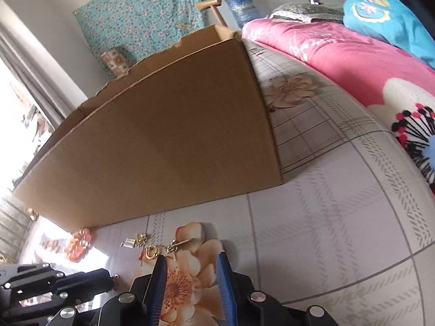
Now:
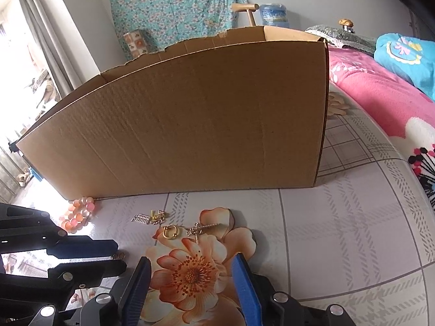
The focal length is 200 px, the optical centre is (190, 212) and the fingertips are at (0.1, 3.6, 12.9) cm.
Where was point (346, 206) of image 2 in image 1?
[318, 198]
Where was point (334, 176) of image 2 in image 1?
[304, 168]
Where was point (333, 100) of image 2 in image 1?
[301, 82]
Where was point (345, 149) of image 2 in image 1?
[315, 134]
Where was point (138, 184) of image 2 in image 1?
[122, 211]
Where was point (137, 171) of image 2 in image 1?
[115, 202]
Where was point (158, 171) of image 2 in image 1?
[132, 199]
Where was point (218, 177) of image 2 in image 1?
[185, 194]
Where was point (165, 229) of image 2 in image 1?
[147, 250]
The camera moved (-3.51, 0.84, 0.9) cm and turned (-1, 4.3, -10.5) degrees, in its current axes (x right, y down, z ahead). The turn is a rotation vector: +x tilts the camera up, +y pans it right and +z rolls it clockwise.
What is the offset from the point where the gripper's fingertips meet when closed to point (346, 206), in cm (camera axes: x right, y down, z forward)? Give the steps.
Match in image 1: (318, 198)
Lens distortion: too large to triangulate
Depth ≈ 11.2 cm
Right of the camera ≈ 11.4 cm
Down from the camera ≈ -0.4 cm
From the fingertips = (right, down, depth) - fingertips = (11.4, -0.4, 11.2) - (0.1, 3.6, 12.9) = (11.3, -4.0, -1.7) cm
Is that point where the fingertips would close? no
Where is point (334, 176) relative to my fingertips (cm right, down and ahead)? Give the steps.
Match in image 1: (304, 168)
Lens distortion: too large to triangulate
Depth ≈ 13.0 cm
Right of the camera ≈ 11.8 cm
Down from the camera ≈ -2.9 cm
From the fingertips = (right, down, depth) - fingertips = (11.8, -2.9, 13.0) - (0.1, 3.6, 12.9) = (11.7, -6.5, 0.1) cm
Is that point where the fingertips would close? no
